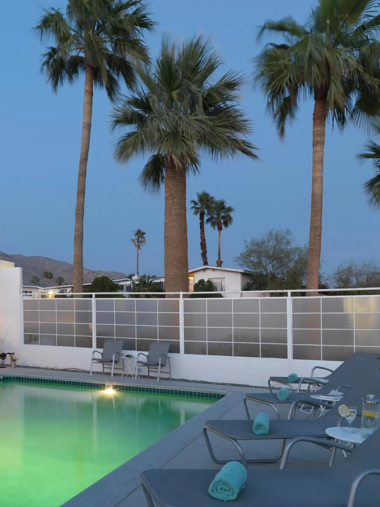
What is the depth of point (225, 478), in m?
2.467
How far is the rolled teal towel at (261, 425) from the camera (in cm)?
383.8
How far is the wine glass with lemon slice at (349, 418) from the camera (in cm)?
355.7
